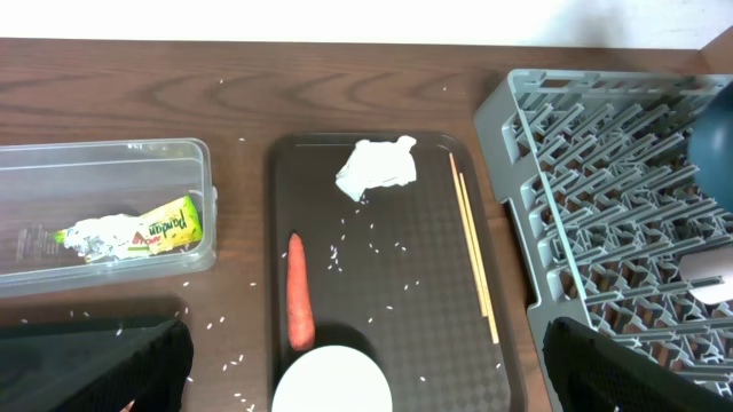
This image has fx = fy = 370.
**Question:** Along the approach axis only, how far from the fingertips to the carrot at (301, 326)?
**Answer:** 24.0 cm.

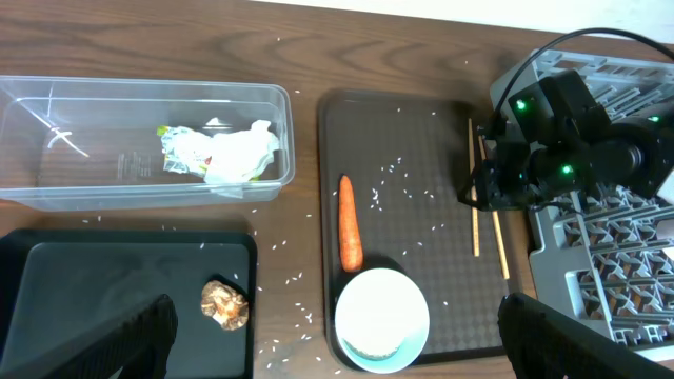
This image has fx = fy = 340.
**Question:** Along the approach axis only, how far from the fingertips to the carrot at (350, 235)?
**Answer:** 31.7 cm.

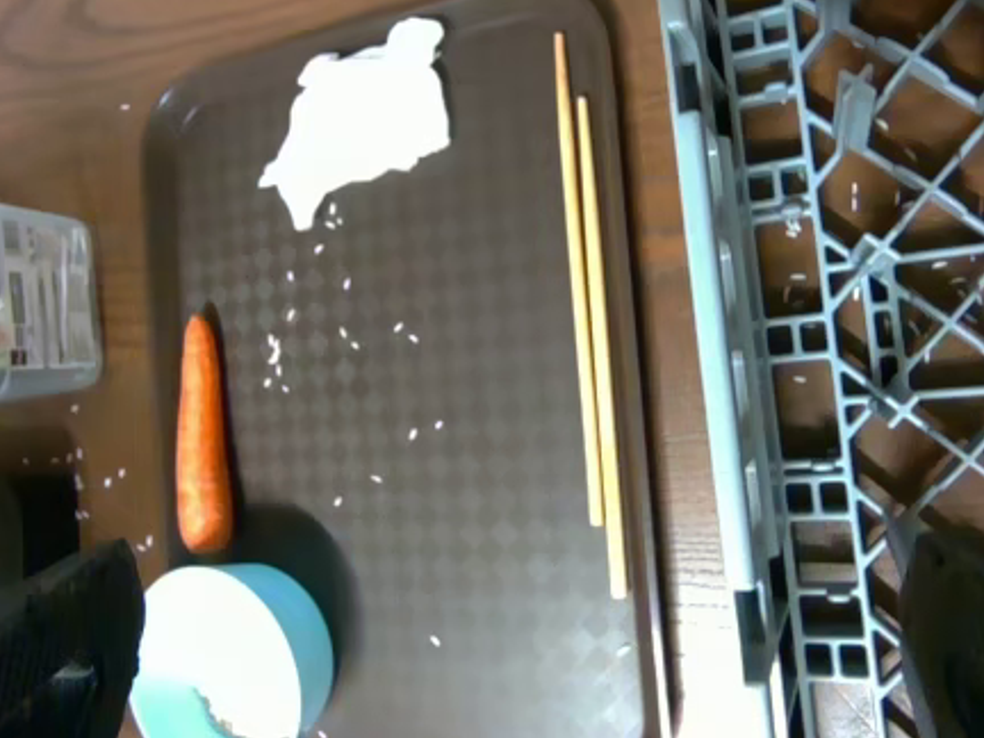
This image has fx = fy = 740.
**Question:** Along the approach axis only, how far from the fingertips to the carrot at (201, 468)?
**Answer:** 27.6 cm.

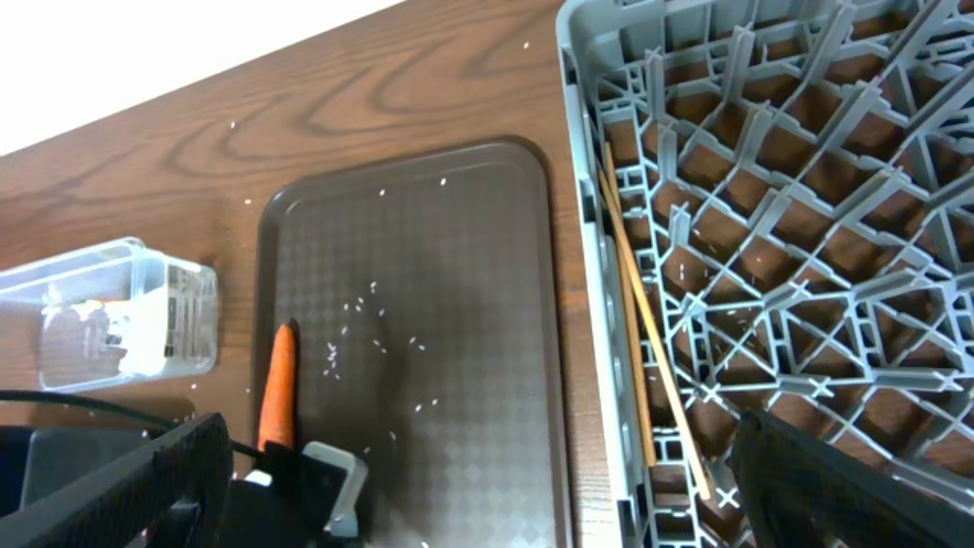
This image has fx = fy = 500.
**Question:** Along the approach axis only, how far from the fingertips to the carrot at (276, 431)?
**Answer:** 26.8 cm.

